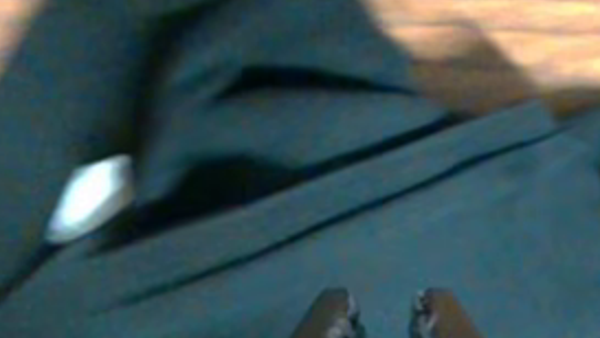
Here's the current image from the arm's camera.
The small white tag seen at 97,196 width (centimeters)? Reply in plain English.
The small white tag seen at 97,196 is approximately 1.7 centimeters in width.
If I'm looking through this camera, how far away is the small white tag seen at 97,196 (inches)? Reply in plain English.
The small white tag seen at 97,196 has a depth from the camera of 9.0 inches.
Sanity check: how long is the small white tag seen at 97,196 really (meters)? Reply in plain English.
In the real world, the longest dimension of the small white tag seen at 97,196 is about 0.032 meters.
